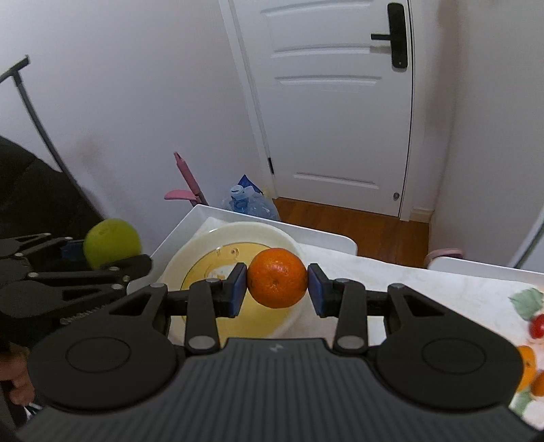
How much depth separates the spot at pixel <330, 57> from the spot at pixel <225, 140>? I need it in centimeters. 25.8
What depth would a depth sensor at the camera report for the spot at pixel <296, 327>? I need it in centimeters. 27.9
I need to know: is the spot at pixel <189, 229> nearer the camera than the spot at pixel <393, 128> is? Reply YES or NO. YES
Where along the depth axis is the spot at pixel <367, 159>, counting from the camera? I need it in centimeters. 118.0
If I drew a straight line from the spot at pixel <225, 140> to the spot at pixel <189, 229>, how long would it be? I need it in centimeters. 84.9
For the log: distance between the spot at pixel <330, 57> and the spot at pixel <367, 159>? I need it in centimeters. 52.2
